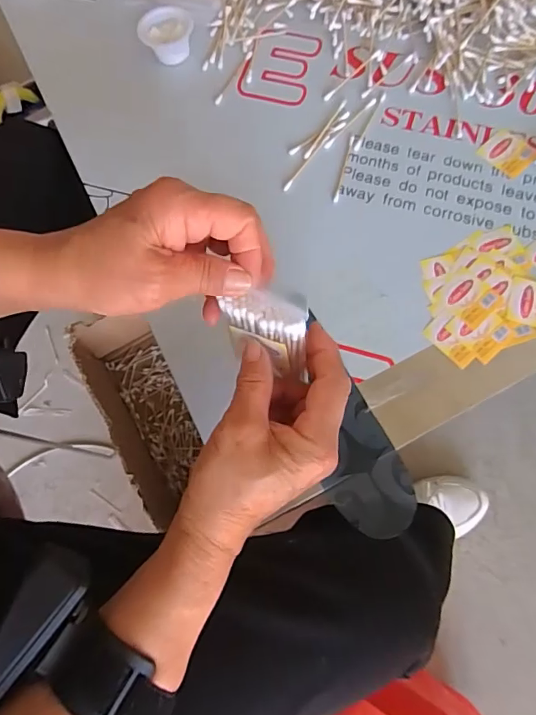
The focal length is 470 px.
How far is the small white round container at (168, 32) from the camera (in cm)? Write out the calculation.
Edge pixels: (165, 6), (166, 66)
Real size ~ 6.1 cm
Size in pixels = sqrt((166 - 165)**2 + (66 - 6)**2) = 60 px
Distance = focal length * real size / size in pixels = 470 * 6.1 / 60 = 47.8 cm
